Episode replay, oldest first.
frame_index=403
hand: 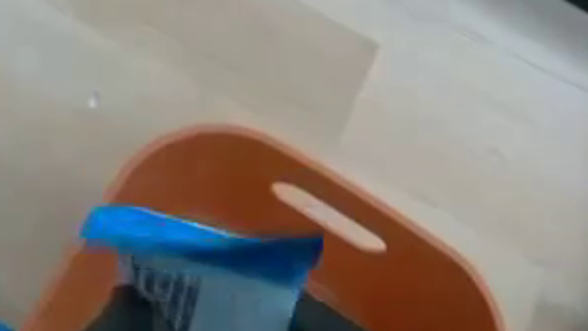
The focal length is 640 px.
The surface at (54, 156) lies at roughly 19.2 centimetres from the camera.
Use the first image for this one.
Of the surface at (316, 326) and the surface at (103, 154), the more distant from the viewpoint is the surface at (103, 154).
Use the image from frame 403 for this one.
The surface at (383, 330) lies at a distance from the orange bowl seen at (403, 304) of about 1.6 centimetres.
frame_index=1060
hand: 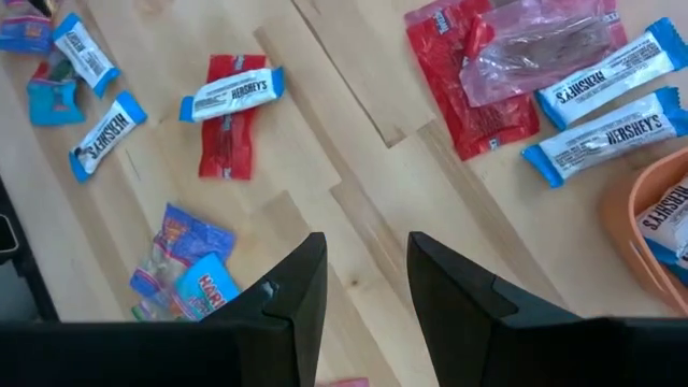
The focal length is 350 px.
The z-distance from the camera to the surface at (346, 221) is 27.8 centimetres.
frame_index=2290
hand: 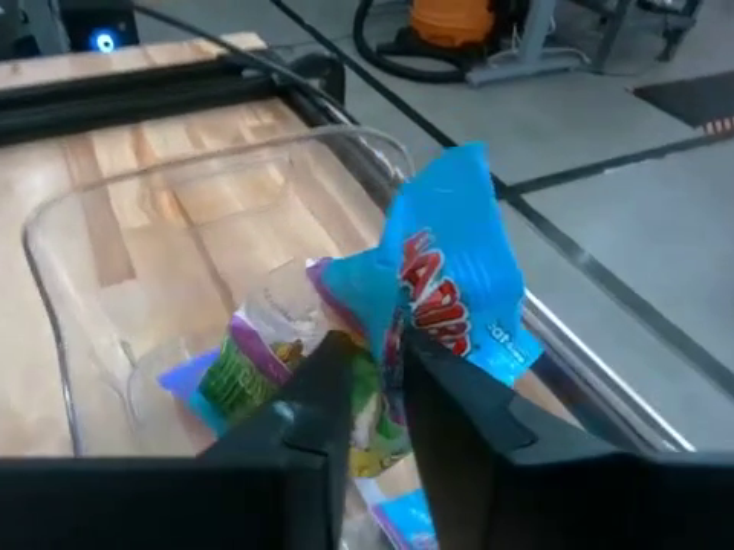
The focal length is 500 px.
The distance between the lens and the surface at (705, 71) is 321.7 centimetres.
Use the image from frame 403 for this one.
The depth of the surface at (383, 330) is 19.2 centimetres.
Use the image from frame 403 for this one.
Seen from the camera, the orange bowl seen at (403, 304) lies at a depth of 18.0 centimetres.
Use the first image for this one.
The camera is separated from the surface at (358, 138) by 22.8 centimetres.
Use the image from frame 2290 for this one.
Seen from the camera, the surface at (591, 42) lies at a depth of 328.0 centimetres.
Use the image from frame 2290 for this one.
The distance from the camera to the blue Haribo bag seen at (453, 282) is 10.6 centimetres.
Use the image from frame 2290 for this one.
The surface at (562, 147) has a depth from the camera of 236.1 centimetres.
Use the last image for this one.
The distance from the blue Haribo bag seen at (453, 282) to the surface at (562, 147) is 249.6 centimetres.
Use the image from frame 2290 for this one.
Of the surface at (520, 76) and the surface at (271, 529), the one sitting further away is the surface at (520, 76).
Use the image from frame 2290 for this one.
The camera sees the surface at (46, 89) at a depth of 44.4 centimetres.
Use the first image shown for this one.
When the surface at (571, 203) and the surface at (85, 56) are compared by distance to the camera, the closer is the surface at (85, 56).
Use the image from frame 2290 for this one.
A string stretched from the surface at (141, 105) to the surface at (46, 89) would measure 9.0 centimetres.
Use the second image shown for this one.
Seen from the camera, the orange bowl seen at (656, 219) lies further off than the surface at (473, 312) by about 14.2 centimetres.
